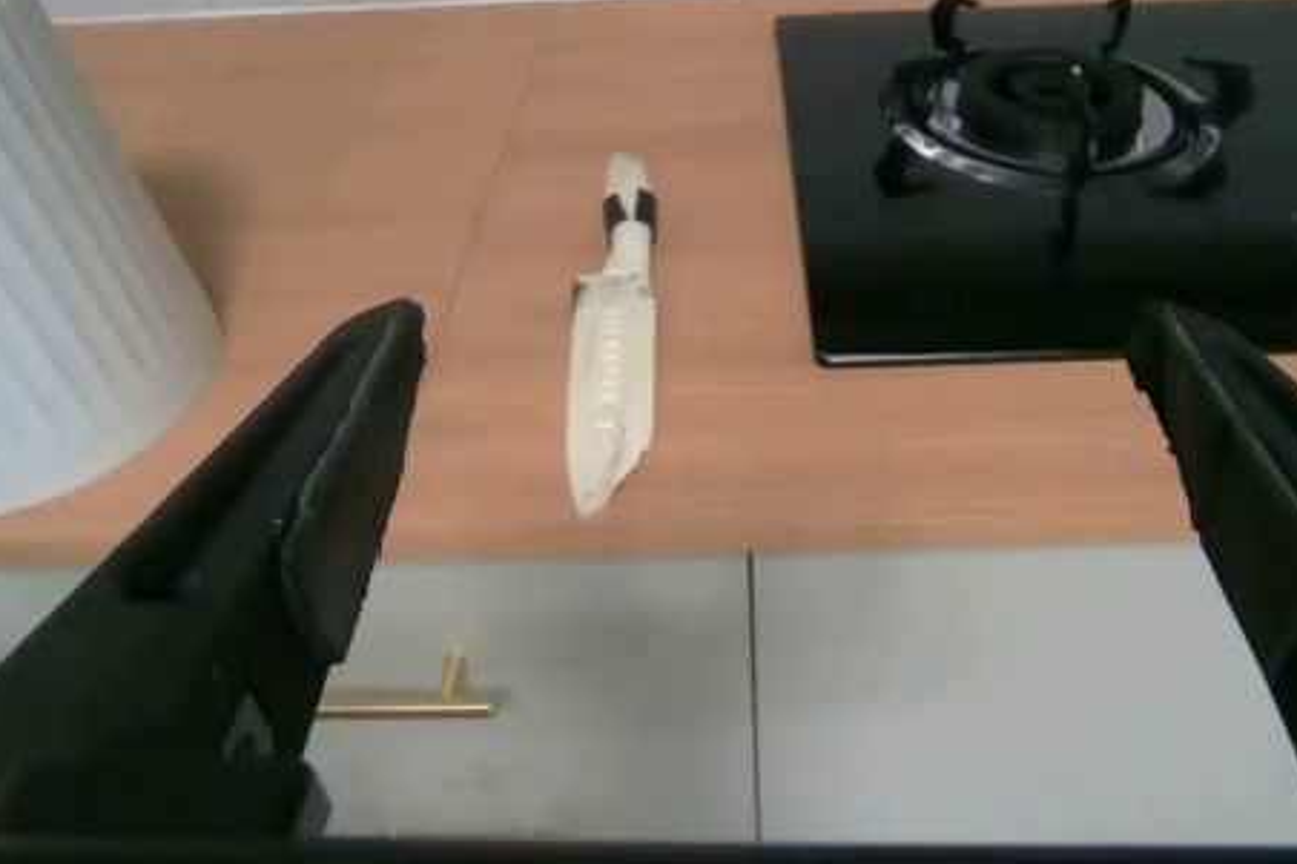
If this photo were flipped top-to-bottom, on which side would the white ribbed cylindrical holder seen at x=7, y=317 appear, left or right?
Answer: left
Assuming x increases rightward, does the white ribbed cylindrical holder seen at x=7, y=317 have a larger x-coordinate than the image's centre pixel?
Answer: no
